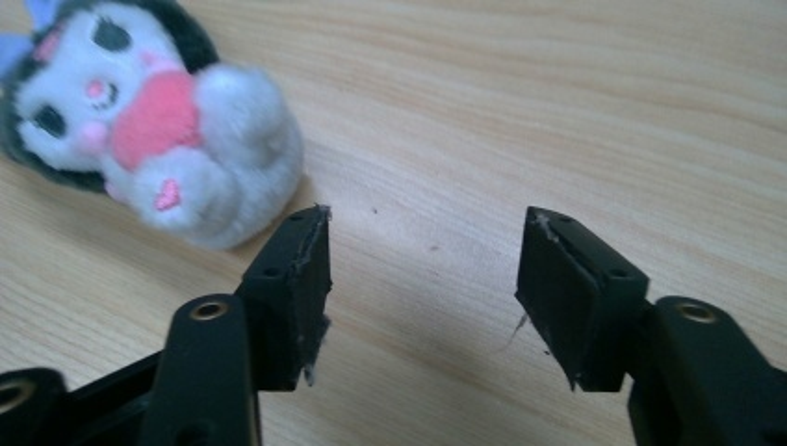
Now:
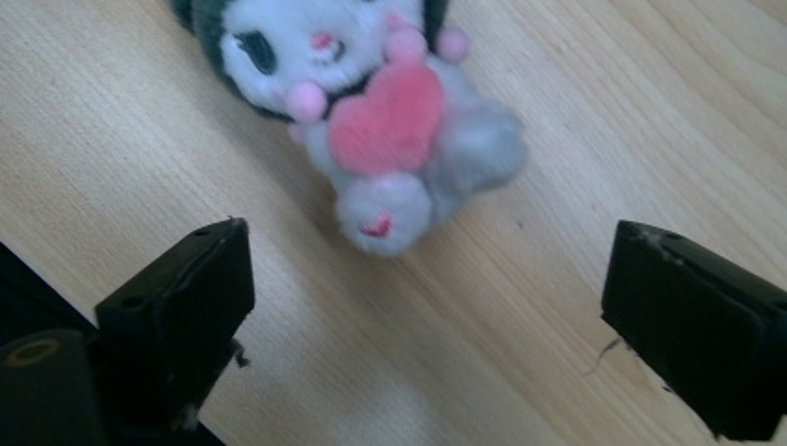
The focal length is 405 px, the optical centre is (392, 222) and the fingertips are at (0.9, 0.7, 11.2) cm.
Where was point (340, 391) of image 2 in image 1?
out of view
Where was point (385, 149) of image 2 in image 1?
[149, 125]
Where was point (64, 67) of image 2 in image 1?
out of view
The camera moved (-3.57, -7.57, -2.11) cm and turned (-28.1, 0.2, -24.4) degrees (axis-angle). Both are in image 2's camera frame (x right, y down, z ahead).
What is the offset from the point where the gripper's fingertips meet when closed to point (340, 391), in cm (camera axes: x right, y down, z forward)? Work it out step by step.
Match in image 1: out of view, so can't triangulate
Depth by eye ≈ 14.9 cm
Right of the camera = (x − centre x) × depth / focal length = (340 − 392) × 14.9 / 405 = -1.9 cm
Down from the camera = (y − centre y) × depth / focal length = (391 − 222) × 14.9 / 405 = 6.2 cm
Offset = (right, down, depth) − fingertips = (-1.9, 6.2, 14.9) − (0.9, 0.7, 11.2) = (-2.8, 5.5, 3.7) cm
Between the fingers? no
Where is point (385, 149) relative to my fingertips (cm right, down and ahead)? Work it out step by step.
Match in image 1: (149, 125)
Lens distortion: small
Corrected for the turn = (149, 125) rotated by (28.1, -0.2, 24.4) degrees = (190, -282)
Parallax in y = -282 − 149 = -431 px
Pixels from centre = -282 − 222 = -504 px
Depth = (focal length × move down − pixels from centre × move ahead) / parallax = (405 × (-7.57) − (-504) × (-2.11)) / (-431) = (-3065.85 − 1063.44) / (-431) = -4129.29 / (-431) = 9.6 cm
Right of the camera = (x − centre x) × depth / focal length = (385 − 392) × 9.6 / 405 = -0.2 cm
Down from the camera = (y − centre y) × depth / focal length = (149 − 222) × 9.6 / 405 = -1.7 cm
Offset = (right, down, depth) − fingertips = (-0.2, -1.7, 9.6) − (0.9, 0.7, 11.2) = (-1.1, -2.4, -1.6) cm
Between the fingers? no
